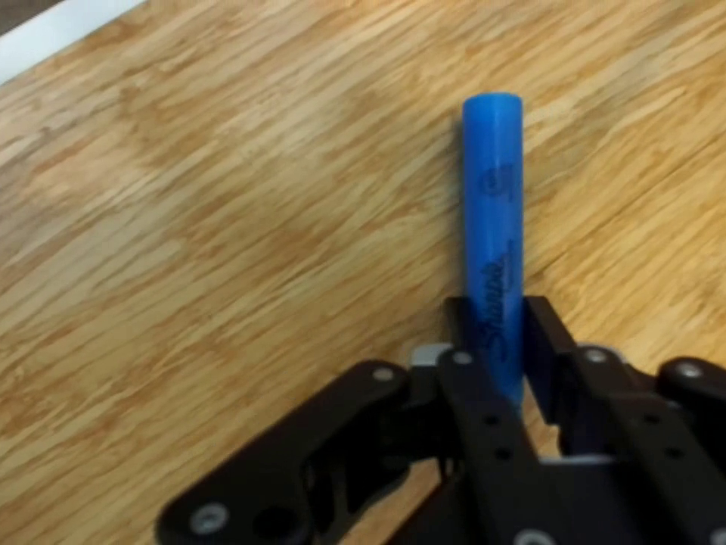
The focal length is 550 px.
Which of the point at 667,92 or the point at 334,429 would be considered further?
the point at 667,92

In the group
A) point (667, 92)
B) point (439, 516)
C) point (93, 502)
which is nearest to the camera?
point (439, 516)

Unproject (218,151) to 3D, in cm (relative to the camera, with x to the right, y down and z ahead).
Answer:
(-4.3, -3.6, 16.9)

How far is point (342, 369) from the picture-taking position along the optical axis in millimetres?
169

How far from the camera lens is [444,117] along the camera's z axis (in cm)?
17.6

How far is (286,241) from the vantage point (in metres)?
0.169

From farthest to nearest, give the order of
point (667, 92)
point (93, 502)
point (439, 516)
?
point (667, 92), point (93, 502), point (439, 516)

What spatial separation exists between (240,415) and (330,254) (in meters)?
0.055

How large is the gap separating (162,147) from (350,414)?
0.104 metres

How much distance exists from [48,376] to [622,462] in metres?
0.150

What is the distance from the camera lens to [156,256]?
0.543 ft

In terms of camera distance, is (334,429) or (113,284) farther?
(113,284)

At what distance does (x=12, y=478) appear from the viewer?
0.160m

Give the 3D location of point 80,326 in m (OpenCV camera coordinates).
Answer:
(-0.080, 0.015, 0.163)

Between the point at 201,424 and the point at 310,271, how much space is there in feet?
0.180

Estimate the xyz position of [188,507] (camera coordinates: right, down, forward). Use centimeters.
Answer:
(-2.6, 3.6, 8.6)

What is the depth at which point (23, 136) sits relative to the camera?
164 millimetres

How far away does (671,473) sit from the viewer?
3.15 inches

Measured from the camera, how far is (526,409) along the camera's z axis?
17.5 centimetres

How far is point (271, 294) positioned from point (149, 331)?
36 millimetres

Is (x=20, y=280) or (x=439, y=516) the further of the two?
(x=20, y=280)

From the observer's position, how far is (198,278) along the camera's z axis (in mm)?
166

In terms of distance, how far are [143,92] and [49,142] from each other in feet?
0.097
